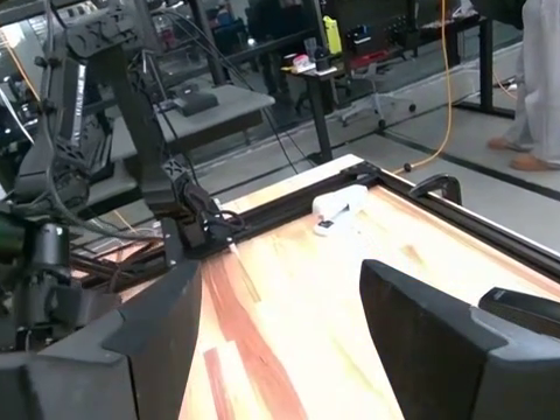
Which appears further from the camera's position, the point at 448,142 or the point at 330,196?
the point at 448,142

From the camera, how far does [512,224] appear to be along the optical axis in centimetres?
194.8

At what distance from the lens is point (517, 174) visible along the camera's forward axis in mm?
2327

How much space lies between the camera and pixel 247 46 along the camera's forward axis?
11.445 ft

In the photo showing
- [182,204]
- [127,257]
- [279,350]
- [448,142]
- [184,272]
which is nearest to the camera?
[184,272]

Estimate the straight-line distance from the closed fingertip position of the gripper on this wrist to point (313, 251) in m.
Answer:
0.518

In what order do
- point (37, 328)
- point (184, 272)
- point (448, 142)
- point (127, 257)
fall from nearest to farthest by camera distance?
point (184, 272), point (37, 328), point (127, 257), point (448, 142)

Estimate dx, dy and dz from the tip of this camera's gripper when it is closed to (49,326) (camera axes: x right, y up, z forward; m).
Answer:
(-0.212, -0.087, 0.217)

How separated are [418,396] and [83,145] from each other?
42.4 cm

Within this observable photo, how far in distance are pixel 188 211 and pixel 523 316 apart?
1.587 feet

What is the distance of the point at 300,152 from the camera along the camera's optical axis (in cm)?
345.7

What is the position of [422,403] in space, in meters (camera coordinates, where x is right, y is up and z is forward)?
(0.029, -0.039, 0.079)

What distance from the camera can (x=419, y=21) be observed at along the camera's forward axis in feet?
8.111

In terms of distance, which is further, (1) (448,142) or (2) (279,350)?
(1) (448,142)

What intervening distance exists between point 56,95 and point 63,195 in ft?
0.418

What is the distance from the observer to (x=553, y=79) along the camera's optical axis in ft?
6.969

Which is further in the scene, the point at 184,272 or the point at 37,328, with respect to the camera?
the point at 37,328

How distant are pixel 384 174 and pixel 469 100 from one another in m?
3.299

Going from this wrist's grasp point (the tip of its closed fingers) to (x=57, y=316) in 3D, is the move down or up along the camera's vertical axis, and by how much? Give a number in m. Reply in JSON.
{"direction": "down", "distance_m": 0.081}

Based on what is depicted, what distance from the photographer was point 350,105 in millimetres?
3748

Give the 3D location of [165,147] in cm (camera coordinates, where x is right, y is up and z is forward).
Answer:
(-18.4, 10.0, 59.2)

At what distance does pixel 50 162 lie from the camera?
372mm

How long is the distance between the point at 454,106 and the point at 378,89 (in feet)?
2.304

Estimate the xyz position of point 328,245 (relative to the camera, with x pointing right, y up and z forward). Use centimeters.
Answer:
(7.7, -5.8, 62.6)

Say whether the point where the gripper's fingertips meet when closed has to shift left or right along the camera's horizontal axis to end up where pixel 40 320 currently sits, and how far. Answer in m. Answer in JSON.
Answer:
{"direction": "left", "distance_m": 0.216}

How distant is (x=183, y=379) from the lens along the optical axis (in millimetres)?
86

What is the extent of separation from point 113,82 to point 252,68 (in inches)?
128.21
